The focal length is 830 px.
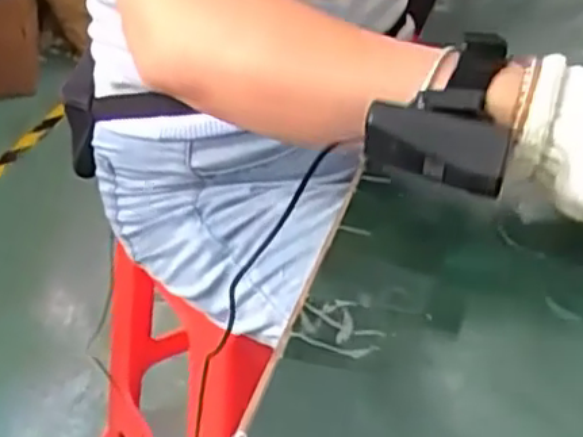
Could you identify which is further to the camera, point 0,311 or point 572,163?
point 0,311

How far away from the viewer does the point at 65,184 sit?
183.8 cm

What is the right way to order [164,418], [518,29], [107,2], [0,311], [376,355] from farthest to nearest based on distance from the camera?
[0,311] > [164,418] > [518,29] > [107,2] > [376,355]

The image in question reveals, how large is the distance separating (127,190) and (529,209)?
1.366 feet

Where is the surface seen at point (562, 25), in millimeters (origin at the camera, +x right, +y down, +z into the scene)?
(249, -179, 787)

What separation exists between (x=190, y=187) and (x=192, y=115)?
0.231ft

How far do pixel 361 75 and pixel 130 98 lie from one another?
33.9cm

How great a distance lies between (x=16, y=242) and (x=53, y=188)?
22.1 centimetres

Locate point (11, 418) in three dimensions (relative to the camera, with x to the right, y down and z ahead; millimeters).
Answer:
(-451, 323, 1328)

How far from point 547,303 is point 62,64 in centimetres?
198.9

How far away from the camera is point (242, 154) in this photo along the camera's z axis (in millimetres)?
729

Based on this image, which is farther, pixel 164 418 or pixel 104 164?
pixel 164 418

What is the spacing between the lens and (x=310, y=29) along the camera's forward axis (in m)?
0.472

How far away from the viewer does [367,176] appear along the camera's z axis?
0.498 m

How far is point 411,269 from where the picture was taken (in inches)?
17.00

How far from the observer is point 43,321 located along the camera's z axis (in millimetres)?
1499

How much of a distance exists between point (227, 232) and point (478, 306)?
346 mm

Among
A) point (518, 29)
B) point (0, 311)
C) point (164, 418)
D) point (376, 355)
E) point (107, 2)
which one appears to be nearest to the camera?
point (376, 355)

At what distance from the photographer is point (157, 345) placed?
48.08 inches

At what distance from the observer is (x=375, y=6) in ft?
2.517

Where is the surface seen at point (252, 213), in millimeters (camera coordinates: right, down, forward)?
(-35, -5, 734)

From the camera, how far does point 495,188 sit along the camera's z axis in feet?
1.348

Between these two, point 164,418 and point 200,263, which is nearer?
point 200,263
